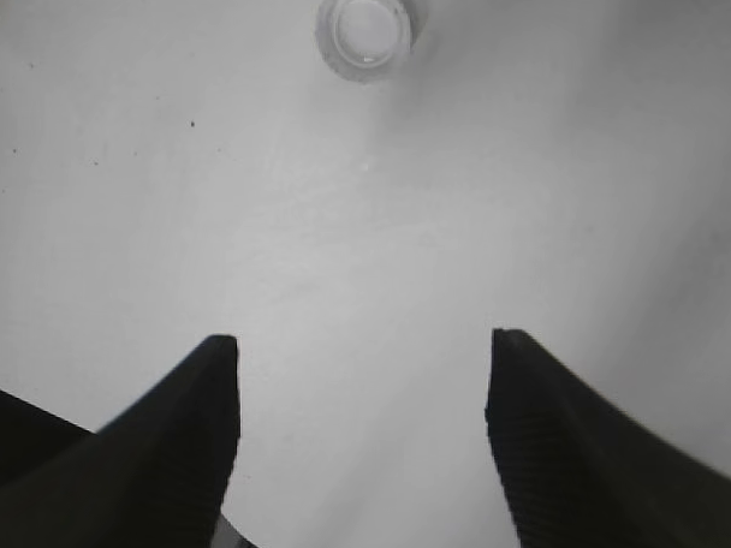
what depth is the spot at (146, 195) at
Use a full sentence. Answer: The distance between the lens and the spot at (146, 195) is 22.7 centimetres.
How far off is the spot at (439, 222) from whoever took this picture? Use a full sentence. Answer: From where the picture was taken, the spot at (439, 222) is about 21.0 centimetres away.
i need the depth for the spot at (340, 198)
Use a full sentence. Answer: From the viewpoint of this photo, the spot at (340, 198) is 21.3 centimetres away.
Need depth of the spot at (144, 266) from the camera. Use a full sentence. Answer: In this image, the depth of the spot at (144, 266) is roughly 24.1 centimetres.
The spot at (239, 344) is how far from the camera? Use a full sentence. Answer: The range from the camera to the spot at (239, 344) is 25.0 centimetres.
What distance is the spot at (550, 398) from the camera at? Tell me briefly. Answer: The camera depth at the spot at (550, 398) is 9.1 centimetres.
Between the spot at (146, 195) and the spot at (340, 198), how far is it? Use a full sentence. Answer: The segment joining the spot at (340, 198) and the spot at (146, 195) has a length of 7.7 centimetres.
